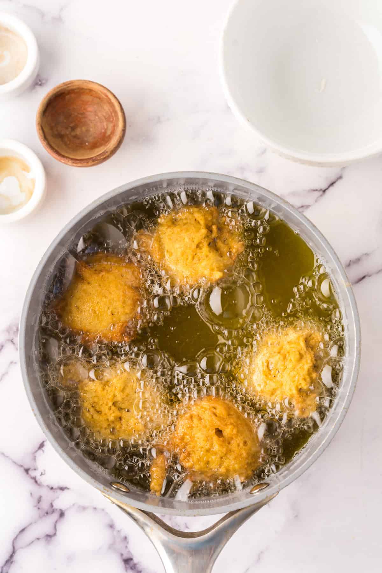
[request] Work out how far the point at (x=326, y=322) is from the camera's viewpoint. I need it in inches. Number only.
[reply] 19.9
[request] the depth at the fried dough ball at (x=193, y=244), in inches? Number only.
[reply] 19.8
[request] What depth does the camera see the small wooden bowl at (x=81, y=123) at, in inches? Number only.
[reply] 21.4
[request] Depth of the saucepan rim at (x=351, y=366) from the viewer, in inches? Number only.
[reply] 19.0
